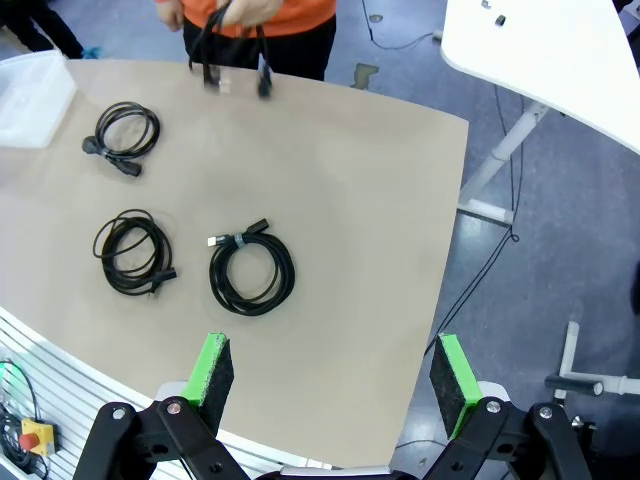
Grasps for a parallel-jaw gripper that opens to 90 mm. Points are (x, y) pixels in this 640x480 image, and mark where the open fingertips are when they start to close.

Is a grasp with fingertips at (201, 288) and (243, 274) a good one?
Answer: Yes

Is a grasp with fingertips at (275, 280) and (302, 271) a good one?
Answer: Yes

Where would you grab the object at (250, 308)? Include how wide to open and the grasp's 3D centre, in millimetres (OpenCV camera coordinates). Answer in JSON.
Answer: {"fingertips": [[219, 309], [240, 283]], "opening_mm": 49, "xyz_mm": [-135, 70, 517]}

